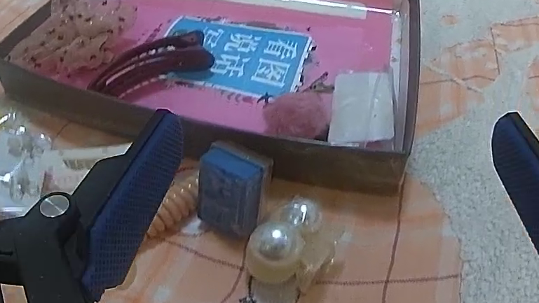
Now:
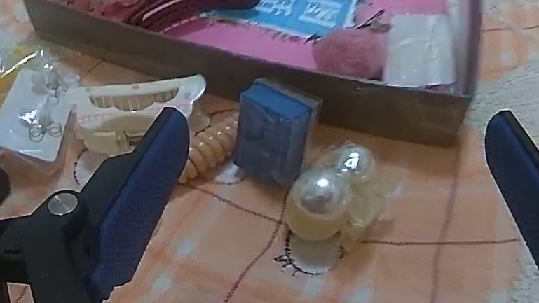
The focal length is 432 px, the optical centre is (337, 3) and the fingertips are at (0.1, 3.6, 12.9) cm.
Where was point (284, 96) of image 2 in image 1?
[238, 158]
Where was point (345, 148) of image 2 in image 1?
[295, 202]
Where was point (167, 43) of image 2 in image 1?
[130, 108]
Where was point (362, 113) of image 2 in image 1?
[309, 169]
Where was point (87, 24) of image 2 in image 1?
[54, 87]
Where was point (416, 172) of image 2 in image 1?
[362, 219]
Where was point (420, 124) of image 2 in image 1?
[363, 177]
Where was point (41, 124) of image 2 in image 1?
[20, 184]
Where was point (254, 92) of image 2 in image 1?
[211, 155]
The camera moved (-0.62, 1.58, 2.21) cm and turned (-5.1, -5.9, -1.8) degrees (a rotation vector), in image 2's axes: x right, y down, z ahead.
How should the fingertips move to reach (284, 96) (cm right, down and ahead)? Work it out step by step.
Same point in image 1: (238, 158)
Lens distortion: too large to triangulate
Depth ≈ 18.6 cm
Right of the camera = (x - centre x) * depth / focal length = (284 - 337) * 18.6 / 432 = -2.3 cm
Down from the camera = (y - centre y) * depth / focal length = (96 - 3) * 18.6 / 432 = 4.0 cm
Offset = (right, down, depth) - fingertips = (-2.3, 4.0, 18.6) - (0.1, 3.6, 12.9) = (-2.4, 0.4, 5.7) cm
Between the fingers? no
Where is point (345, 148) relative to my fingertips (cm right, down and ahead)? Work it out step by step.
Same point in image 1: (295, 202)
Lens distortion: too large to triangulate
Depth ≈ 17.8 cm
Right of the camera ≈ 0.3 cm
Down from the camera ≈ 6.2 cm
Offset = (right, down, depth) - fingertips = (0.3, 6.2, 17.8) - (0.1, 3.6, 12.9) = (0.2, 2.6, 4.9) cm
Between the fingers? no
